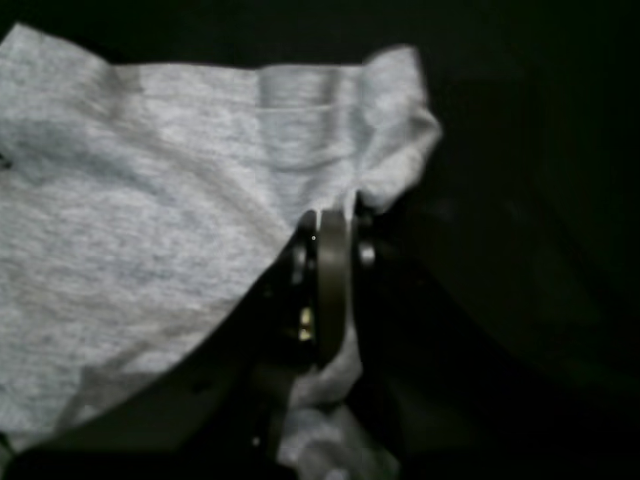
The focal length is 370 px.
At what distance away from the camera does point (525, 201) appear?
0.13 metres

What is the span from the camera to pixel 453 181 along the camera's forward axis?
0.433 ft

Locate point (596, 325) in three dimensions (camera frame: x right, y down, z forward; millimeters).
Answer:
(101, 31, 126)

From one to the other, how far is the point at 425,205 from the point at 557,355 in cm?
7.3

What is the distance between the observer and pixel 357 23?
0.14 meters

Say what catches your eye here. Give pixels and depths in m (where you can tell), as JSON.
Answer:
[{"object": "t-shirt", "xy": [115, 219]}, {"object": "table", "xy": [581, 201], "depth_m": 0.127}]

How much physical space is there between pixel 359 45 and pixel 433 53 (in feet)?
0.09

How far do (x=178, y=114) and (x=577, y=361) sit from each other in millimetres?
168

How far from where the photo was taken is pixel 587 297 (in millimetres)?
127

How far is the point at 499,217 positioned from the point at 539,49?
6.3cm

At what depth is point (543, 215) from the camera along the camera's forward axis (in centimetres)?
12.9

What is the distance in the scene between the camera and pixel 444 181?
0.13 m

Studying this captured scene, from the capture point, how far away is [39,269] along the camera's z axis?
12.4cm

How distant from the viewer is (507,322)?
0.13 m

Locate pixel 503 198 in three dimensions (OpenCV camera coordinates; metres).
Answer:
(0.067, -0.015, 0.130)
